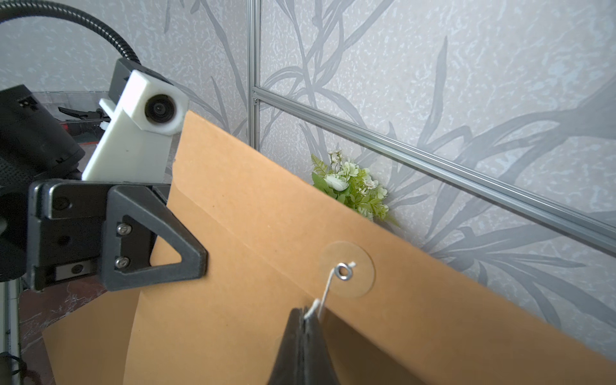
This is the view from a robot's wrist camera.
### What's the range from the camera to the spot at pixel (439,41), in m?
That's 0.416 meters.

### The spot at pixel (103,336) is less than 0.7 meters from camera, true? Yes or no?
Yes.

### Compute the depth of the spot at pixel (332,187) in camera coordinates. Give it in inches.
Close to 19.8 inches.

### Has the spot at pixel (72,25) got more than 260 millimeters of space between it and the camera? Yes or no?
Yes.

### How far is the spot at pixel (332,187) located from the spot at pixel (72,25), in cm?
It comes to 63.4 centimeters.

